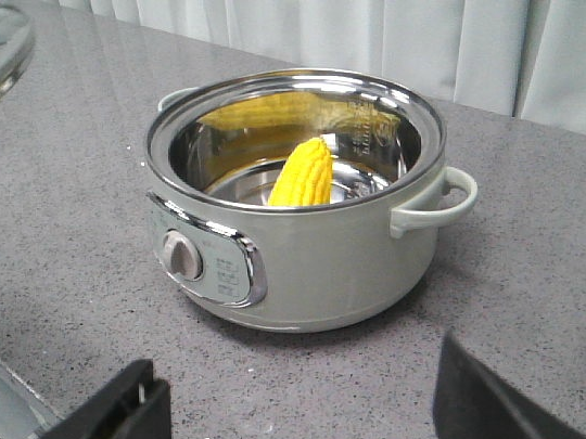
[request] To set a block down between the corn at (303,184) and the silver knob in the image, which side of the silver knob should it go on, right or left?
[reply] Right
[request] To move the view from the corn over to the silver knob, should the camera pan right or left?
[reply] Left
